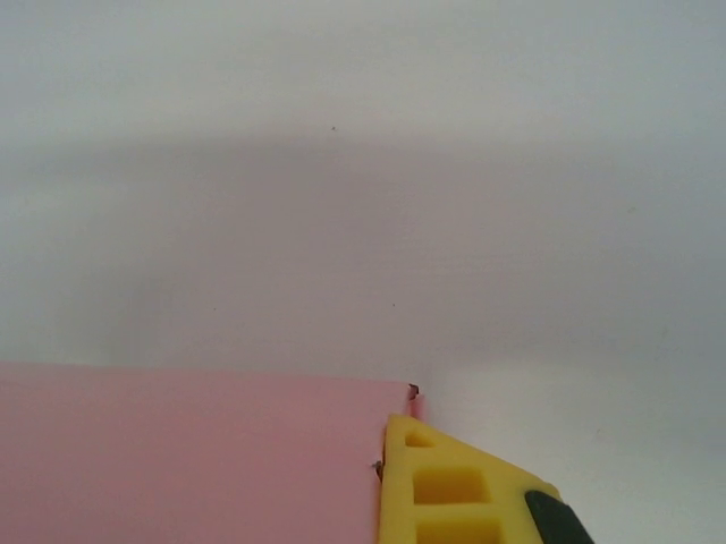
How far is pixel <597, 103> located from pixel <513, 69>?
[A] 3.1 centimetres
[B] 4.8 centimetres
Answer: B
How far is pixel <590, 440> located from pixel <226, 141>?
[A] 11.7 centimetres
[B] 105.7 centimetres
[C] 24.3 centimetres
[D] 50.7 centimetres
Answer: C
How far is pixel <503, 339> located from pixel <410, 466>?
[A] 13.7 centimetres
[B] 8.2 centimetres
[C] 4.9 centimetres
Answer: A
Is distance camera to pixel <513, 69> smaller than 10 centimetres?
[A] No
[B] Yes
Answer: A
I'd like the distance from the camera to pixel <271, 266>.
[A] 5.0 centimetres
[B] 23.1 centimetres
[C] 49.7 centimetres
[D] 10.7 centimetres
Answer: B
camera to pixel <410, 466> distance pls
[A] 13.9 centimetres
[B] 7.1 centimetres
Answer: B
